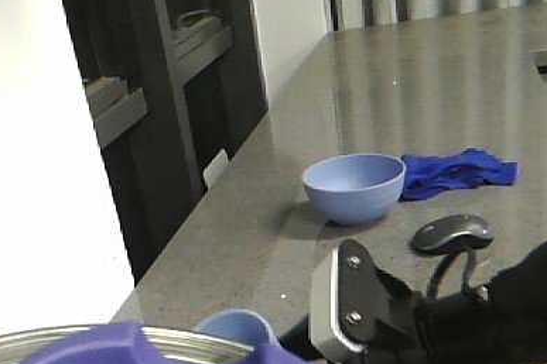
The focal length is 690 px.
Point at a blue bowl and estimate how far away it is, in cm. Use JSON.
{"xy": [351, 196], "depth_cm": 94.6}
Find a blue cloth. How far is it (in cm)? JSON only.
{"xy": [474, 168], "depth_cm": 104.4}
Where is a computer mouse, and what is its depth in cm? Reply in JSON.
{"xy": [451, 234], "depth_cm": 86.7}
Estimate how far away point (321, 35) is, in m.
2.478
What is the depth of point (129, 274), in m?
0.938
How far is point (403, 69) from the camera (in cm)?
178.5
